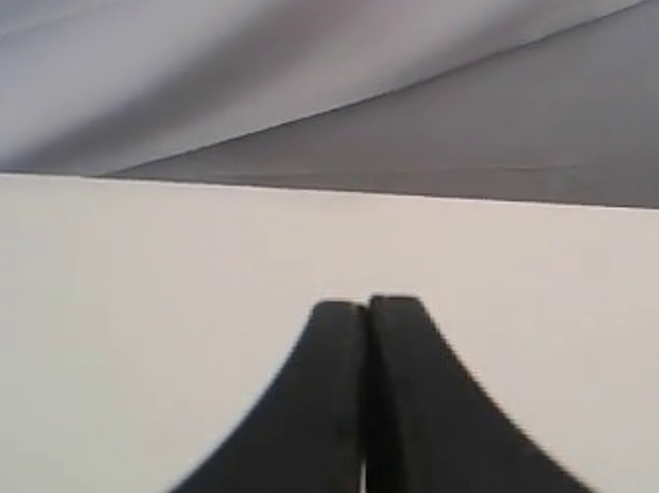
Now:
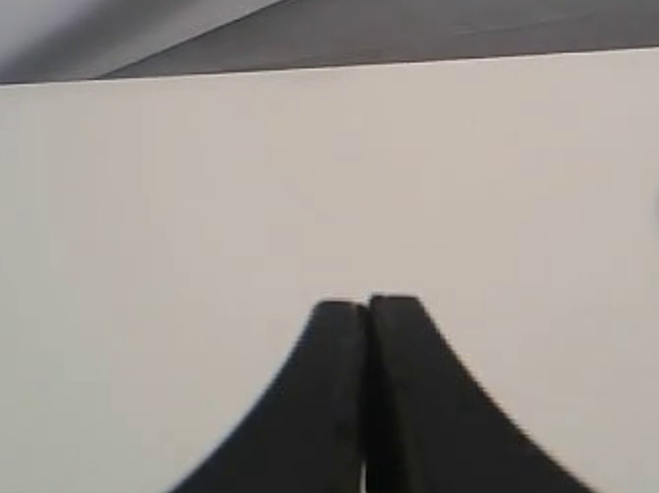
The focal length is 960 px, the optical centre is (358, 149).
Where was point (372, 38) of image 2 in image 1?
[391, 162]
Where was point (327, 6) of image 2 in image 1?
[351, 127]
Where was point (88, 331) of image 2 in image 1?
[86, 436]
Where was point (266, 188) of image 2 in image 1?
[278, 307]
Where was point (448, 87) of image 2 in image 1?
[466, 225]
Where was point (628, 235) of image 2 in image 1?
[636, 400]
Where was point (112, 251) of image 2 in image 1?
[119, 354]
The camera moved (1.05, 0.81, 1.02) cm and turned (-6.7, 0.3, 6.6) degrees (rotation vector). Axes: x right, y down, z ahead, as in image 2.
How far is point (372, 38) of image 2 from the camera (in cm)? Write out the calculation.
In image 1: (391, 162)
Lens distortion: small
Corrected for the turn = (391, 162) rotated by (6.7, -0.3, -6.6) degrees = (381, 46)
Parallax in x = 381 - 372 = 9 px, too small to triangulate
Depth by eye ≈ 112.3 cm
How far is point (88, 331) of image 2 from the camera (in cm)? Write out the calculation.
In image 1: (86, 436)
Lens distortion: small
Corrected for the turn = (86, 436) rotated by (6.7, -0.3, -6.6) degrees = (116, 346)
Parallax in x = 116 - 88 = 28 px
Pixels from centre = 116 - 358 = -242 px
Depth = (focal length × move right - pixels from centre × move ahead) / parallax = (960 × 1.05 - (-242) × 1.02) / 28 = (1008 - (-246.84)) / 28 = 1254.84 / 28 = 44.8 cm
